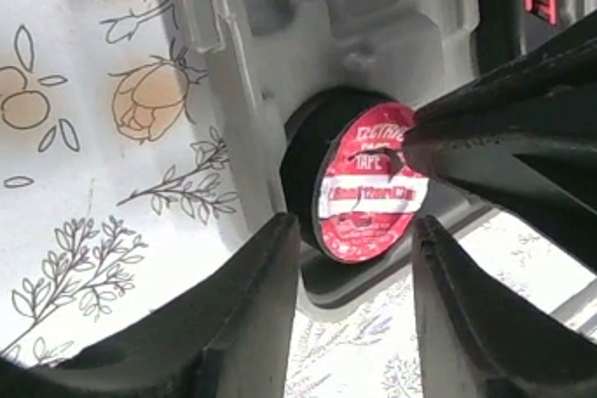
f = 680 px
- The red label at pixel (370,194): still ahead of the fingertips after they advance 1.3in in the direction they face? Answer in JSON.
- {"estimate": false}
